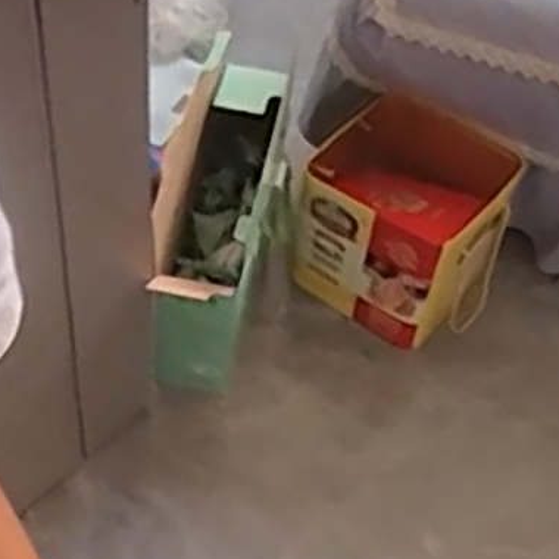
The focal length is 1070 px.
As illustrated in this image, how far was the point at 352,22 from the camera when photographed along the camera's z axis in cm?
151.0

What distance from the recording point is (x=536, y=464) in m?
1.501

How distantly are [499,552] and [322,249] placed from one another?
48.5 cm

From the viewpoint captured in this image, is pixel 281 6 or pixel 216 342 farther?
pixel 281 6

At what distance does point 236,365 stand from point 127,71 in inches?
25.36

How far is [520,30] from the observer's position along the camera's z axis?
1442mm

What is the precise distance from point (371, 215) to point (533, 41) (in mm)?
310

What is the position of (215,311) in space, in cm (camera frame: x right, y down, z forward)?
(-8.7, 4.2, 144.2)

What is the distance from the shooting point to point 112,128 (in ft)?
3.528

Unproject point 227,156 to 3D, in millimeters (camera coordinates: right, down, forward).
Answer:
(-83, -191, 1666)

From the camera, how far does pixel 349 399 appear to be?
1.555 metres

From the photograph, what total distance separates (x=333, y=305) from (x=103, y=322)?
1.462 feet

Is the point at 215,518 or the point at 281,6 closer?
the point at 215,518

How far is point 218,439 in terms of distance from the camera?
1.525 metres

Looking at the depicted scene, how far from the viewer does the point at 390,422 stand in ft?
5.021

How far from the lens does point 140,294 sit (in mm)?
1319

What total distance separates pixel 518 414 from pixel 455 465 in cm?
12.4

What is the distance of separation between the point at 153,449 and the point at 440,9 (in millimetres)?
723

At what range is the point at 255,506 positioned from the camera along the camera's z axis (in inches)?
58.01

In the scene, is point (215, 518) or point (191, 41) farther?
point (191, 41)

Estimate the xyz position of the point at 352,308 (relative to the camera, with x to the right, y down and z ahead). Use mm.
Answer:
(106, 43, 1610)
